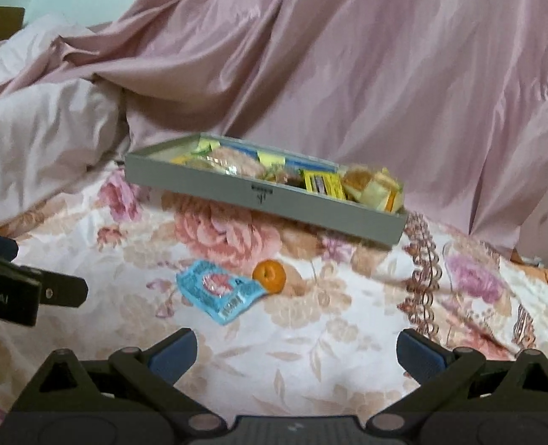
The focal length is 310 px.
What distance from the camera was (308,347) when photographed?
0.262 meters

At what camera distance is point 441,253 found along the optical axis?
13.80 inches

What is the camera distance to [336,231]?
0.356 m

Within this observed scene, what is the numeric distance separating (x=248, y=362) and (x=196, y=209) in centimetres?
21.7

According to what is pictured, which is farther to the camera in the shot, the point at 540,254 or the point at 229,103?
the point at 540,254

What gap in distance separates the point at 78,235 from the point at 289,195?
263 millimetres

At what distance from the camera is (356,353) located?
26.1 centimetres

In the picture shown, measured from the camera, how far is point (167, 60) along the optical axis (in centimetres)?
44.1

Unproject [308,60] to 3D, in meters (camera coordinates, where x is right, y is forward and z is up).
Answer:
(0.068, 0.617, 0.359)

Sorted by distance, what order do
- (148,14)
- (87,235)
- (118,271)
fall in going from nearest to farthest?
(118,271) → (87,235) → (148,14)

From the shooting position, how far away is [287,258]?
0.366 meters

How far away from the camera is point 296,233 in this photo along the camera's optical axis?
0.362 meters

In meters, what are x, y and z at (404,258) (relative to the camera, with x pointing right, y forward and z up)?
(0.151, 0.338, -0.040)

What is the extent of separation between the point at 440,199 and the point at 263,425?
2.351ft

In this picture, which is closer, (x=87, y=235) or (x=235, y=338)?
(x=235, y=338)

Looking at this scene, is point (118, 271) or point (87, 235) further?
point (87, 235)

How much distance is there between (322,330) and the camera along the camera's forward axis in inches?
11.14

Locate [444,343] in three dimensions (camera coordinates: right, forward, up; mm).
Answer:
(183, 282, -127)

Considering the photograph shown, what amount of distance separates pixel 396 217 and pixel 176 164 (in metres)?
0.246

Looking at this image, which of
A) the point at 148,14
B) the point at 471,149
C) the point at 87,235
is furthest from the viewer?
the point at 471,149

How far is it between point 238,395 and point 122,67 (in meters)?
0.474

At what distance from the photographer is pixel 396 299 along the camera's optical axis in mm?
339

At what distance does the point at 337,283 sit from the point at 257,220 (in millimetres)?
120
